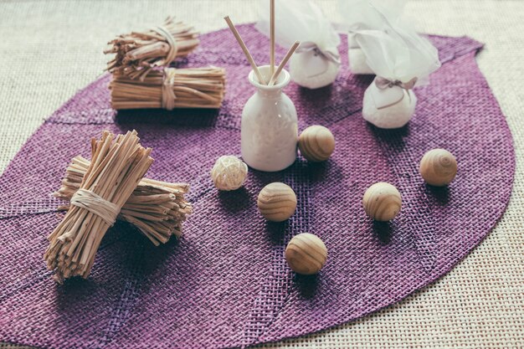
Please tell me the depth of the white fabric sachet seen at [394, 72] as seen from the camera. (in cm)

80.6 cm

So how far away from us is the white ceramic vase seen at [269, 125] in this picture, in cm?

76.7 cm

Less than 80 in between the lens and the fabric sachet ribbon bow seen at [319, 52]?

Yes

